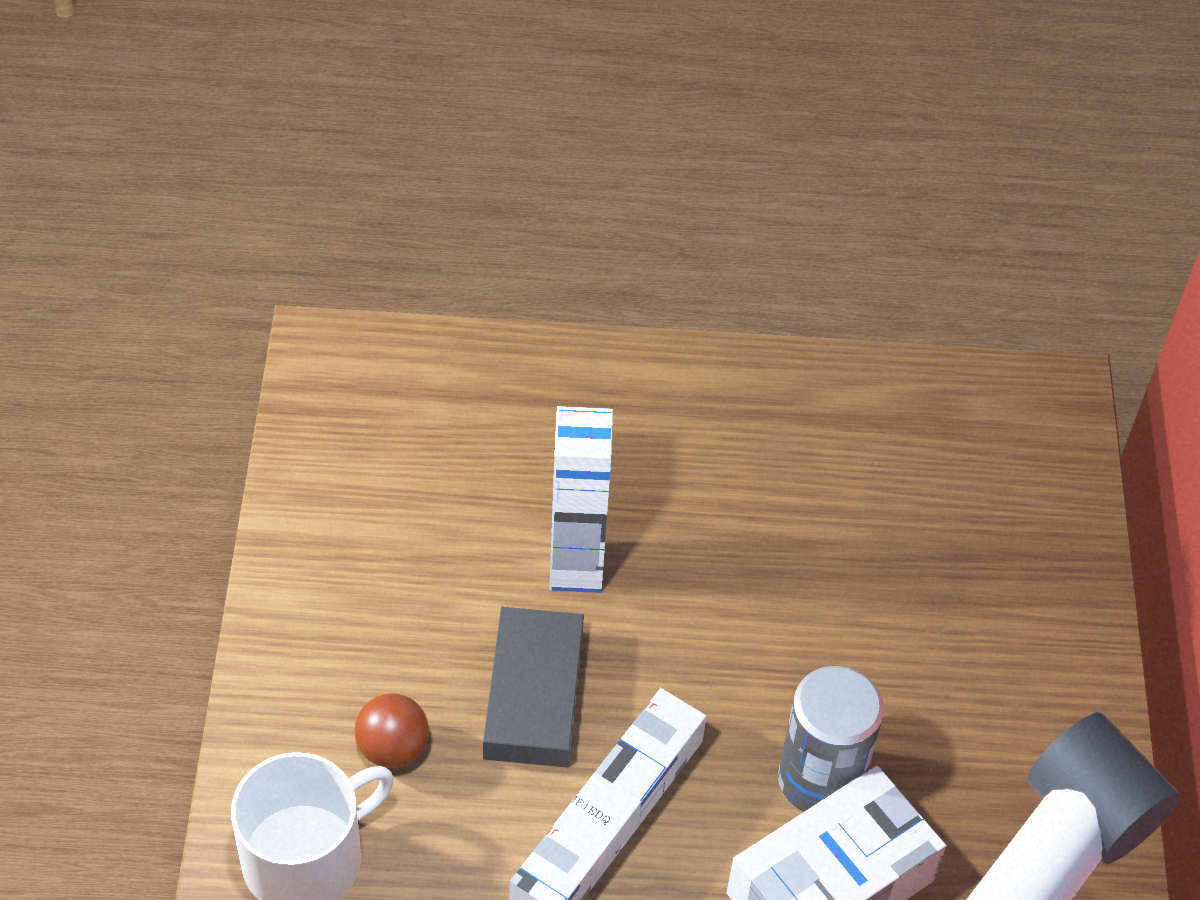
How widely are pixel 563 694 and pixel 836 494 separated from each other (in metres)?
0.316

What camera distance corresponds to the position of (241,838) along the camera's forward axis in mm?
1615

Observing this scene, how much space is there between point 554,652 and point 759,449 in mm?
284

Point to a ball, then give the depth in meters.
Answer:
(391, 730), 1.704 meters

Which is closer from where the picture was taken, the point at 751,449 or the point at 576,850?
the point at 576,850

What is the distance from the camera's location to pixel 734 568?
186.6 centimetres

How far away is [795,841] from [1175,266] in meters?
1.753

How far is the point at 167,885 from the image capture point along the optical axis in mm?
2572

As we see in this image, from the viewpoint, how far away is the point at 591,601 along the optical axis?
6.042 ft

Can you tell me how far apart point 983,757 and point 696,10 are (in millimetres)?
1916

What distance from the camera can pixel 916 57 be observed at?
3.409 meters

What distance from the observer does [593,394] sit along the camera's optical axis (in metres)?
1.966

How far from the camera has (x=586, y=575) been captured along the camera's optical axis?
182.5 cm

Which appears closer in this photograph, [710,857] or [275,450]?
[710,857]

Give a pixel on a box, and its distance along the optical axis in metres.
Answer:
(843, 849), 1.652 metres

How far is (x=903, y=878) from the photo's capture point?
165.0 cm

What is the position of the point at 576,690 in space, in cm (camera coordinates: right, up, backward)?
(-1.8, -18.9, -178.0)

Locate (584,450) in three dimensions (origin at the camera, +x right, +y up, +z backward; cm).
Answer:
(-1.2, 0.0, -169.7)

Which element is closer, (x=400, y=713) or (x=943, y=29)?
(x=400, y=713)
